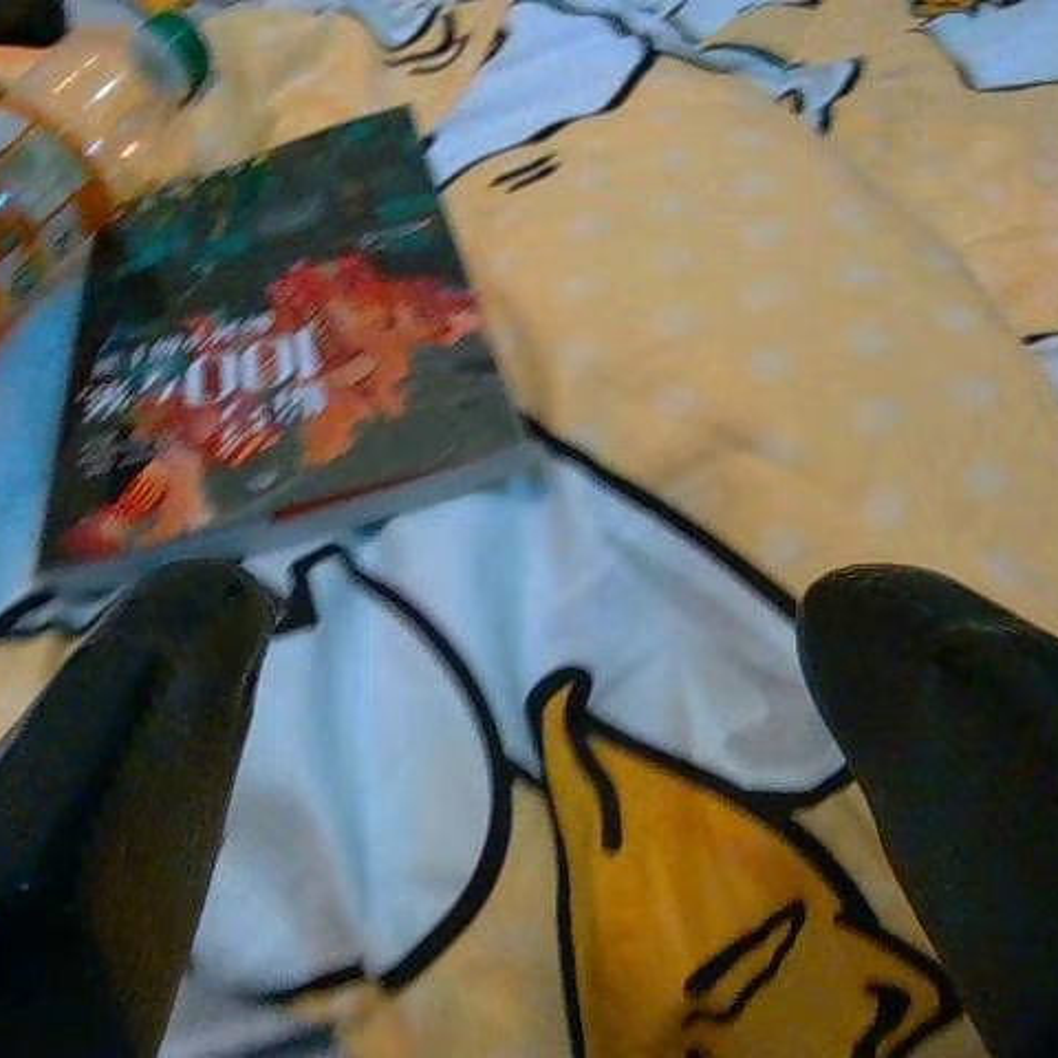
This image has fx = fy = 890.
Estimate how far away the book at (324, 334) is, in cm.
28.1
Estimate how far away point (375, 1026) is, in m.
0.197
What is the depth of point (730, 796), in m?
0.214
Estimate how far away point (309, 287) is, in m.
0.298
